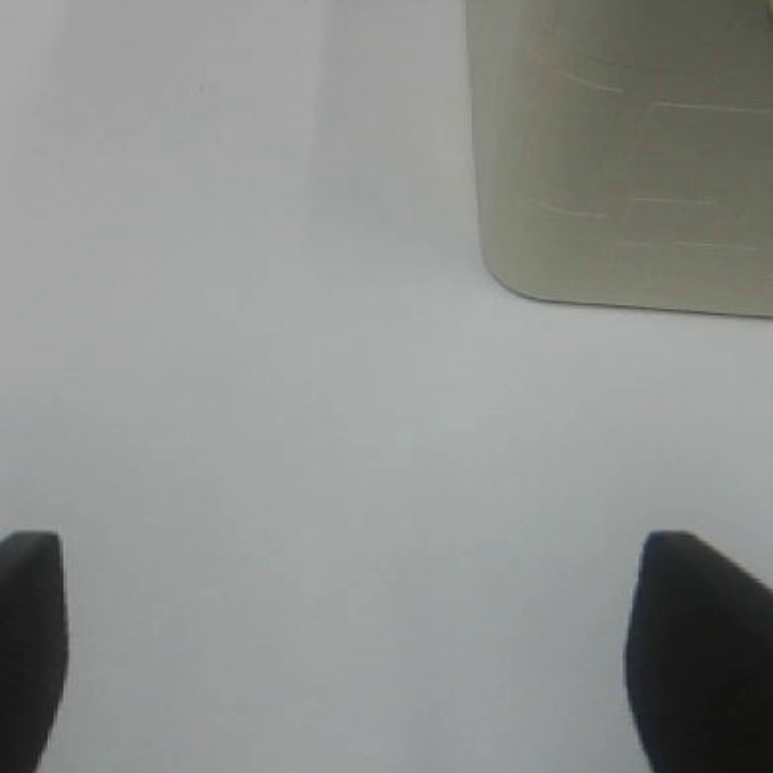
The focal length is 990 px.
<question>To get the tool pointing straight at the beige bin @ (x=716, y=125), which way do I go and by how much?</question>
<answer>12.7 cm right, 2.3 cm up</answer>
<question>Work out how far the beige bin is from the camera's viewpoint.</question>
<answer>33.2 cm</answer>
